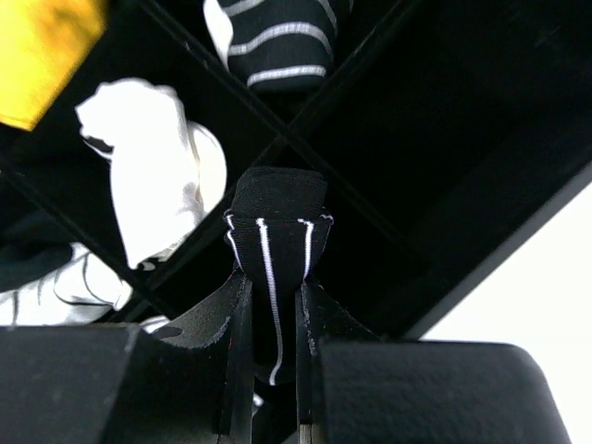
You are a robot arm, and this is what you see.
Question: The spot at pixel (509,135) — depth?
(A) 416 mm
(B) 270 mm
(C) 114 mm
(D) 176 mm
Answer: D

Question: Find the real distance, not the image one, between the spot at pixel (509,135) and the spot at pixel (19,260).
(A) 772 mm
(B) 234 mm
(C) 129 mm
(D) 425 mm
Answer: B

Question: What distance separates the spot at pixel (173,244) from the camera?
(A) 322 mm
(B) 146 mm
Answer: B

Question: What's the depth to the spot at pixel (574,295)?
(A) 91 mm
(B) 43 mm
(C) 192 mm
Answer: C

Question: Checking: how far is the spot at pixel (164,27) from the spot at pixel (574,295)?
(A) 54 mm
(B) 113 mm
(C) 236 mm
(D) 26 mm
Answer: C

